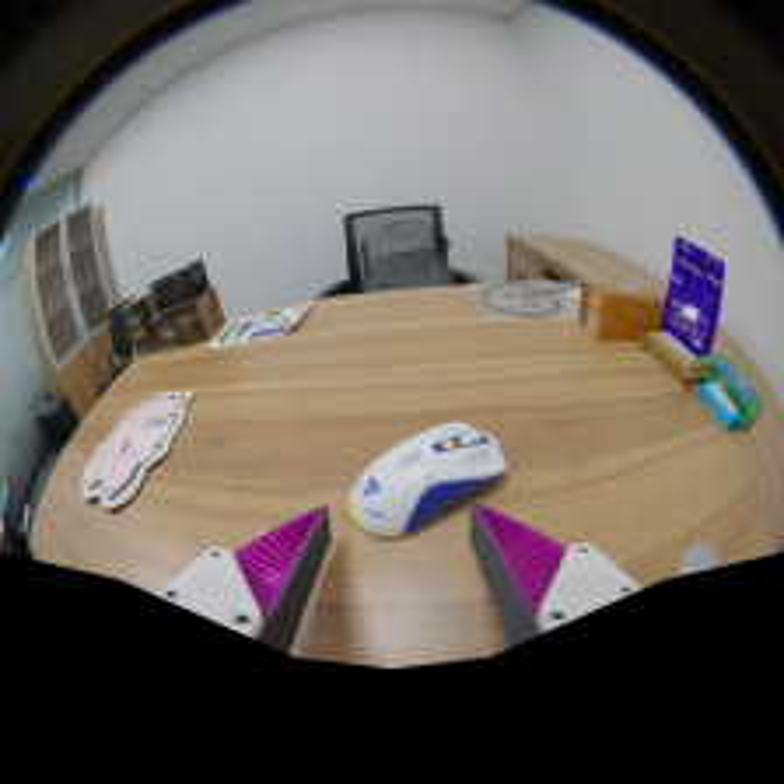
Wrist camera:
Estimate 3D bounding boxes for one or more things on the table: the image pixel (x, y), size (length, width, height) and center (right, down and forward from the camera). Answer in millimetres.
- white computer mouse: [442, 467], [114, 56, 34], [25, 64, 214] mm

